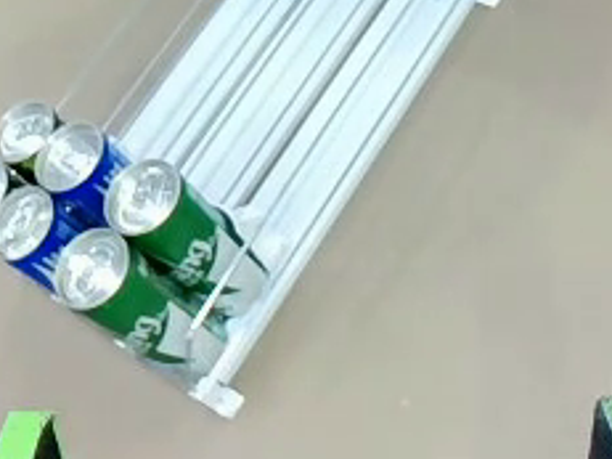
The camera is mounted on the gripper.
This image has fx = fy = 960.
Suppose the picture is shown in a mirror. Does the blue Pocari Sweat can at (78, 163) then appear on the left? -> No.
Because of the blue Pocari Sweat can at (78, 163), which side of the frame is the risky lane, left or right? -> Left.
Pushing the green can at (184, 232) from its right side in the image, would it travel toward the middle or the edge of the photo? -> The edge.
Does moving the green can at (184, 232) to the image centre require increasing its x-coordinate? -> Yes.
